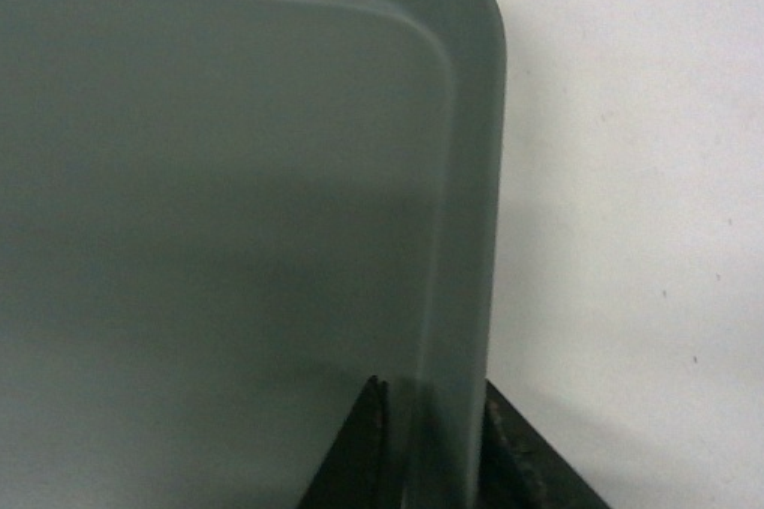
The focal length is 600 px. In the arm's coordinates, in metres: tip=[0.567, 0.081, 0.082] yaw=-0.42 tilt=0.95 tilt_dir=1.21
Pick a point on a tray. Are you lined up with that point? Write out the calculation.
Tray: at (189, 138)
Where the gripper would land if lowered straight down: (418, 396)
Error right in the picture ~ -0.046 m
Error up in the picture ~ 0.053 m
Picture right, in the arm's axes = (cos(yaw), sin(yaw)) = (cos(-0.42), sin(-0.42)) = (0.913, -0.408)
Picture up, in the arm's axes = (-sin(yaw), cos(yaw)) = (0.408, 0.913)
Move = error right * picture right + error up * picture up = -0.046 * (0.913, -0.408) + 0.053 * (0.408, 0.913) = (-0.020, 0.067) m
New position = tip + move = (0.567, 0.081) + (-0.020, 0.067) = (0.547, 0.148) m
Distance to move = sqrt((-0.020)**2 + 0.067**2) = 0.070 m
Lined up (within 0.02 m)? 0.070 >= 0.02, so no
